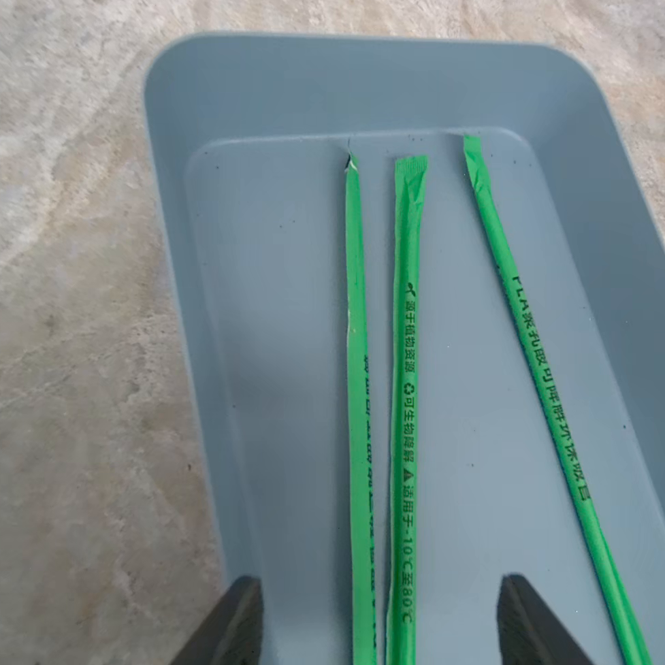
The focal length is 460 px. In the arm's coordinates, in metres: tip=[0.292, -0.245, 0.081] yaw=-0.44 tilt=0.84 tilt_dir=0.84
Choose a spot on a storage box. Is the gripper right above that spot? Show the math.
Storage box: pixel (447, 88)
Where the gripper would land: (329, 556)
Error right in the picture: about 0.039 m
Error up in the picture: about 0.169 m
Picture right, in the arm's axes = (cos(yaw), sin(yaw)) = (cos(-0.44), sin(-0.44)) = (0.905, -0.426)
Picture up, in the arm's axes = (-sin(yaw), cos(yaw)) = (0.426, 0.905)
Move = error right * picture right + error up * picture up = 0.039 * (0.905, -0.426) + 0.169 * (0.426, 0.905) = (0.107, 0.136) m
New position = tip + move = (0.292, -0.245) + (0.107, 0.136) = (0.399, -0.109) m
Distance to move = sqrt(0.107^2 + 0.136^2) = 0.173 m
Lined up (within 0.02 m)? 0.173 >= 0.02, so no
